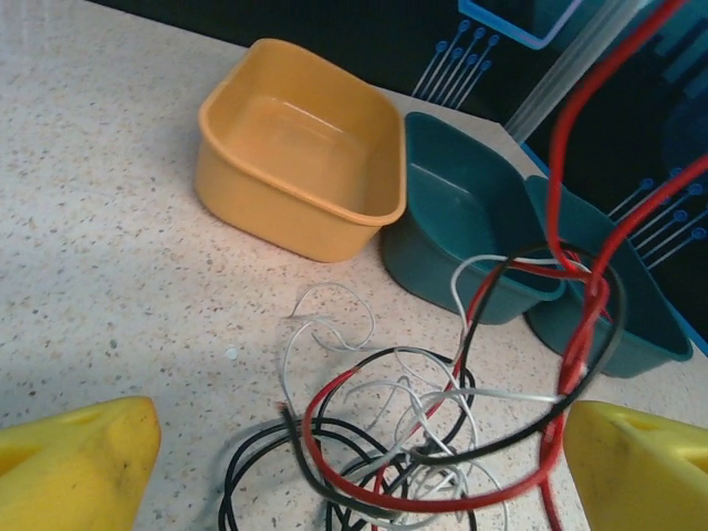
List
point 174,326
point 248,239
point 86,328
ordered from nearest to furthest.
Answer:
1. point 86,328
2. point 174,326
3. point 248,239

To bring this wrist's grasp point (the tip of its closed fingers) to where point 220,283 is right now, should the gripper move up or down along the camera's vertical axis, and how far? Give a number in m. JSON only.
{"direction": "up", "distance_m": 0.022}

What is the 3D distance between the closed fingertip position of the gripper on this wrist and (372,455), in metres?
0.18

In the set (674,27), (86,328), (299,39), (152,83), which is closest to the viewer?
(86,328)

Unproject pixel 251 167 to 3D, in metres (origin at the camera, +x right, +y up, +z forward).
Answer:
(-0.065, 0.062, 0.275)

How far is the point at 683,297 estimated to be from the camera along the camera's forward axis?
0.66 m

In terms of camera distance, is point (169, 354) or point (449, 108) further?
point (449, 108)

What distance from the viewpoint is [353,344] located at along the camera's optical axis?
1.008ft

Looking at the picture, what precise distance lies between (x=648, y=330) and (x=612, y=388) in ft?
0.28

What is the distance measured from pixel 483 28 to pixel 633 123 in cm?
30.0

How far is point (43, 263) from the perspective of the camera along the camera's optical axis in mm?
240

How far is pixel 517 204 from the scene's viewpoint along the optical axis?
48.4cm

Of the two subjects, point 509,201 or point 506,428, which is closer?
point 506,428

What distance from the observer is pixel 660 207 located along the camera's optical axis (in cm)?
68.5

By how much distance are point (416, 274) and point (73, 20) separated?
1.315 ft

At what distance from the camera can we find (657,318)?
0.45 meters

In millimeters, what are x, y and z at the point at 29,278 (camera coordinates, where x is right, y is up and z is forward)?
(-176, -7, 231)

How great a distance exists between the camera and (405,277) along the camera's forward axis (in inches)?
14.11

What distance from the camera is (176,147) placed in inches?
14.01

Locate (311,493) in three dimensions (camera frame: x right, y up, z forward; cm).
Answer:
(-2.3, -12.1, 22.7)

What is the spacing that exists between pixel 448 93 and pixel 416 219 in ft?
1.67

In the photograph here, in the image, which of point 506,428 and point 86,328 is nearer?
point 86,328

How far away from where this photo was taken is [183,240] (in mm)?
297

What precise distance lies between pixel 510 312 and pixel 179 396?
26.8 cm

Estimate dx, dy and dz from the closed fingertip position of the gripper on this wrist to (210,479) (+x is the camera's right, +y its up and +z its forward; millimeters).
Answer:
(-71, -71, 116)

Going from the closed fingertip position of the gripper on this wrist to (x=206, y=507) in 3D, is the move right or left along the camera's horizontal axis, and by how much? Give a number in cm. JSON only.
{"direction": "left", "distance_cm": 7.1}
